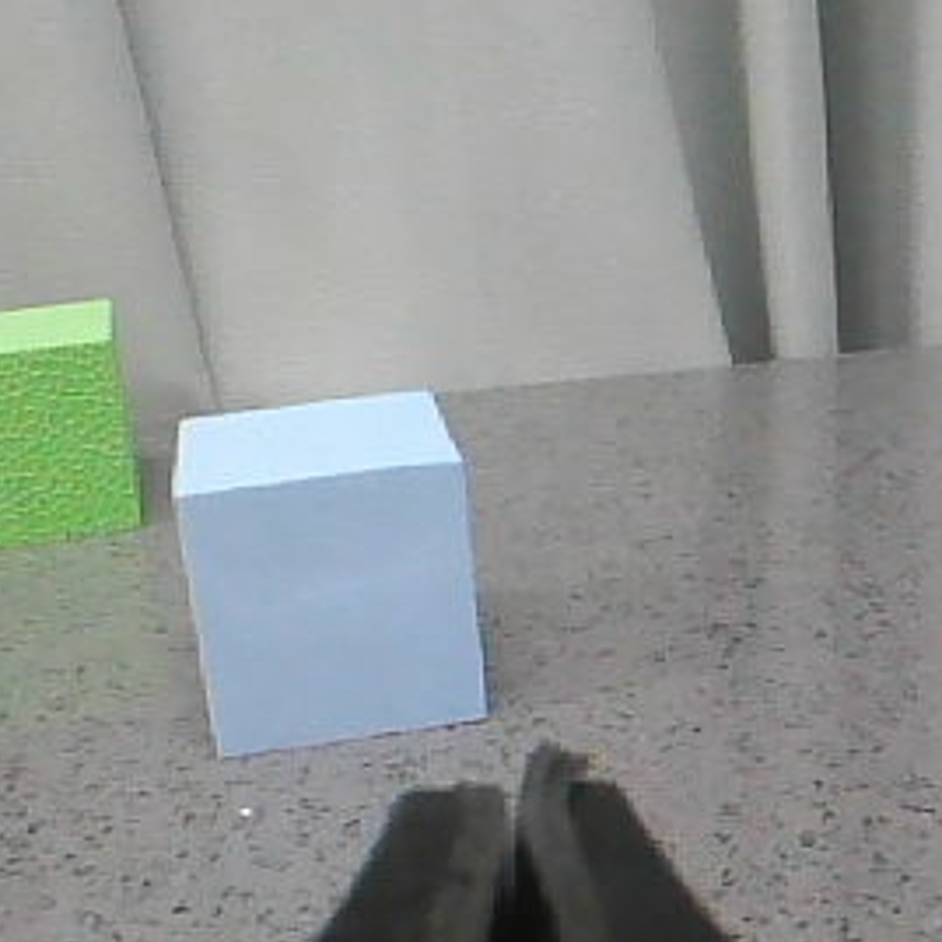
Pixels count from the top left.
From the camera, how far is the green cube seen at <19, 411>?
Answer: 505 mm
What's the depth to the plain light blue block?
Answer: 357 mm
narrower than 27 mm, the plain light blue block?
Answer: no
